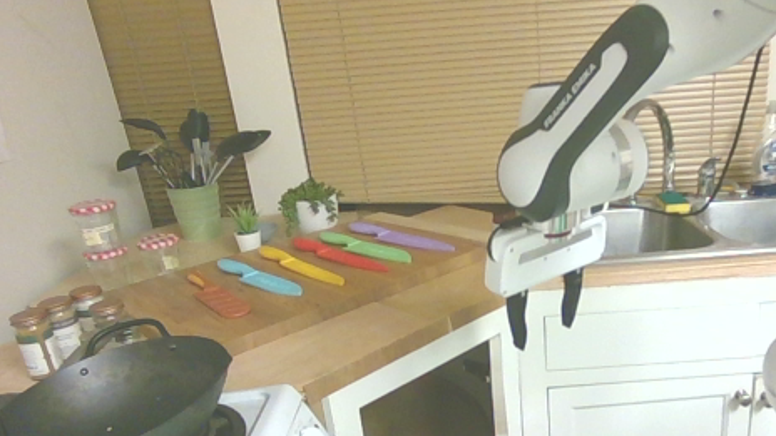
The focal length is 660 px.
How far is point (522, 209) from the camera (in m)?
0.709
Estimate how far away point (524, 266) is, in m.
0.851
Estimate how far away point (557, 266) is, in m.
0.894
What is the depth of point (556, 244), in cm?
88.1
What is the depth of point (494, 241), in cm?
82.2
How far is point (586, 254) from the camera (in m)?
0.925
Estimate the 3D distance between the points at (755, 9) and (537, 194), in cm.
25.7
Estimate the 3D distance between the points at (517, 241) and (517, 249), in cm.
1.1
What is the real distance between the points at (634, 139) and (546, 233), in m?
0.173
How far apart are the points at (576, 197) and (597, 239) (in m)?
0.233
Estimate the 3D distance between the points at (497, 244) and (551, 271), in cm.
10.0
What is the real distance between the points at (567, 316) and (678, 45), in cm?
47.2
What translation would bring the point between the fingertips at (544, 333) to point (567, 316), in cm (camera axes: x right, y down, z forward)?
3.5, -2.4, 1.2
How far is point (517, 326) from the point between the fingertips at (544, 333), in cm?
6.0
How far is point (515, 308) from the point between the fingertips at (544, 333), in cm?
8.4
